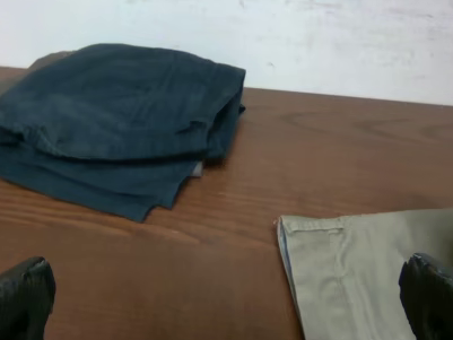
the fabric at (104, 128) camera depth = 15.4 in
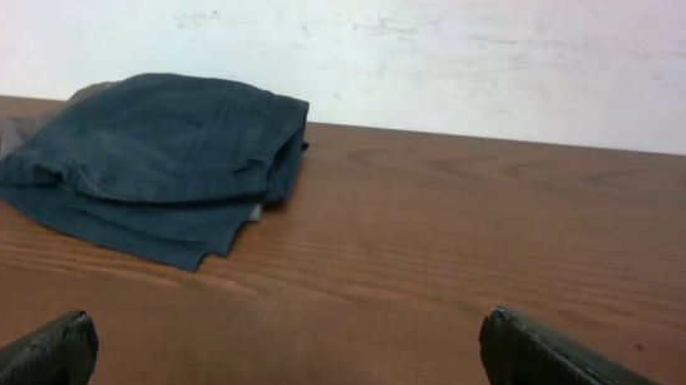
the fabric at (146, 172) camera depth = 15.1 in
